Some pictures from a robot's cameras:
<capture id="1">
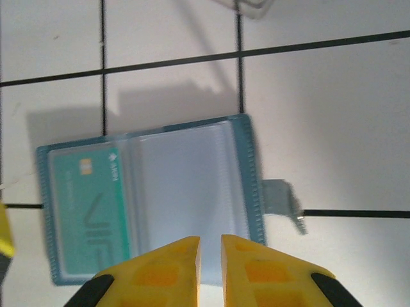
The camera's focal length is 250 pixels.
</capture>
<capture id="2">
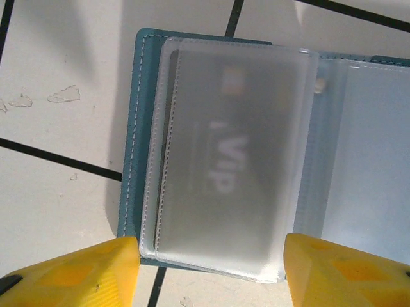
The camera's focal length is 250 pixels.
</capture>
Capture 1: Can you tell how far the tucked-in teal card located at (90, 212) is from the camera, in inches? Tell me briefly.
Roughly 6.9 inches from the viewpoint.
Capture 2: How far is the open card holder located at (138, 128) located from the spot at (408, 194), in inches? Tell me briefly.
Approximately 4.9 inches.
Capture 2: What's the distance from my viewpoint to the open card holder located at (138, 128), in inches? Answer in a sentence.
The depth is 4.5 inches.
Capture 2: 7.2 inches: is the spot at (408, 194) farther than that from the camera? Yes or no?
no
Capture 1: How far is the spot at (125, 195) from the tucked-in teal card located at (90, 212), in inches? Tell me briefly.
About 1.1 inches, straight-line.
